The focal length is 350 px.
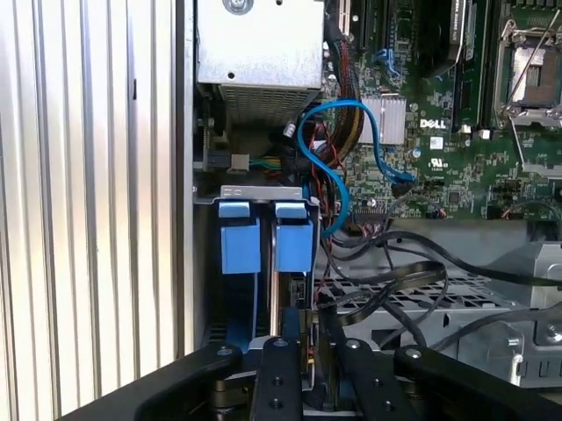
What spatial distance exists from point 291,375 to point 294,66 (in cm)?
14.2

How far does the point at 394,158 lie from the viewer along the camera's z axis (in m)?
0.33

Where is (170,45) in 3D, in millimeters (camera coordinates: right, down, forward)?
(-100, -156, 315)

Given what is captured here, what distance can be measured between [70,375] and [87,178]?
7.52 inches

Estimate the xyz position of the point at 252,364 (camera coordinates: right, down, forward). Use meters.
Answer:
(-0.009, 0.048, 0.110)

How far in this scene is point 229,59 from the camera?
16.9 centimetres

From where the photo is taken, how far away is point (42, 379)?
32.8cm

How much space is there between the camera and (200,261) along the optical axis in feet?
0.66

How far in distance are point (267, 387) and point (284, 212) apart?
0.355 feet

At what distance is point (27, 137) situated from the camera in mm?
306

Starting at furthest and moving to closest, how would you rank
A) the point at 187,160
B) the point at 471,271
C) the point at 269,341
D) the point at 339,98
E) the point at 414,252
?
the point at 414,252
the point at 471,271
the point at 339,98
the point at 187,160
the point at 269,341

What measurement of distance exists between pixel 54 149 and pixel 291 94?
9.59 inches

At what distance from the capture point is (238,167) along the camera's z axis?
0.759ft

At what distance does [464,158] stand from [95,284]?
14.95 inches

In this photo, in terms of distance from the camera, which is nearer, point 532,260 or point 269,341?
point 269,341

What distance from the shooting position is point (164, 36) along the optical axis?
0.31 meters

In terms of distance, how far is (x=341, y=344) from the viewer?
0.12 m

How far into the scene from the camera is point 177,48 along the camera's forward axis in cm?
31.6

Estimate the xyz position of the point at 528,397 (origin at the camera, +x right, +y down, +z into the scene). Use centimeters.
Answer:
(6.1, 4.5, 8.4)

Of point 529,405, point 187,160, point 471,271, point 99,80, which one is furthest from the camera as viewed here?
point 471,271

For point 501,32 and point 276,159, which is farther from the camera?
point 501,32

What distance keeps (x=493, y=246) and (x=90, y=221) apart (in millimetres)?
410
